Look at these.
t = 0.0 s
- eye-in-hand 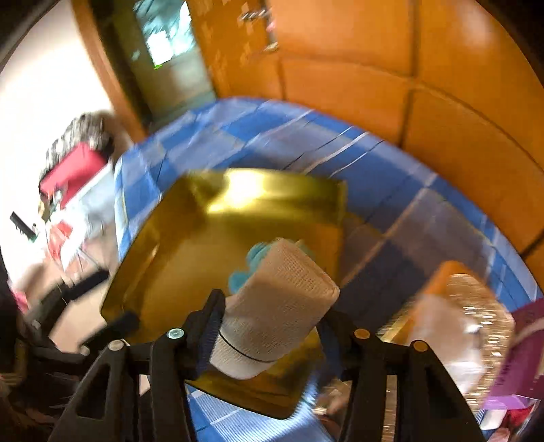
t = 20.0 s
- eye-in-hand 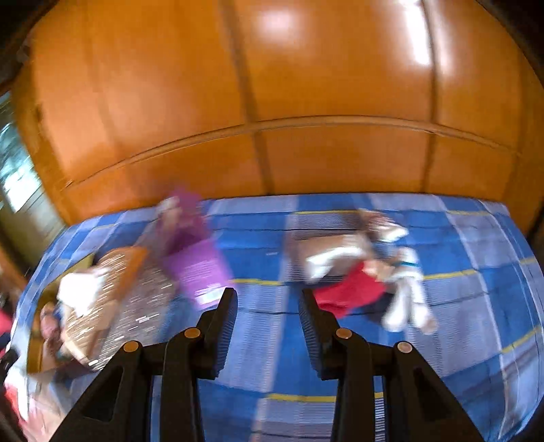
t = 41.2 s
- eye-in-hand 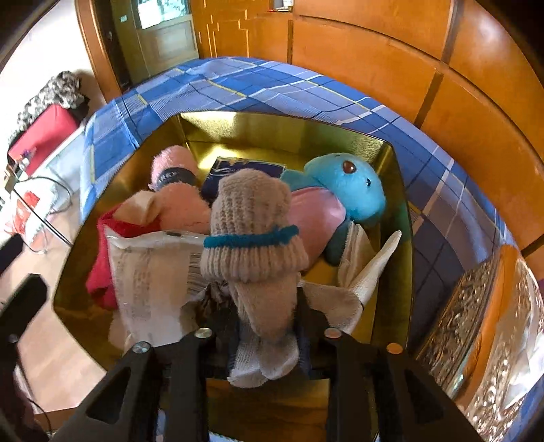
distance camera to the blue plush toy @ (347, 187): 15.0 cm
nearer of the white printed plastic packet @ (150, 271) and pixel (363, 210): the white printed plastic packet @ (150, 271)
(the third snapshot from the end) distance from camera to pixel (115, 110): 105.9 cm
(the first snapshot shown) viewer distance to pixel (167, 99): 252.1 cm
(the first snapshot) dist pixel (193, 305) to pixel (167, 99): 357.4 cm
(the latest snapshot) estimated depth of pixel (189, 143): 26.2 cm
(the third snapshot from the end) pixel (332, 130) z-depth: 40.5 cm
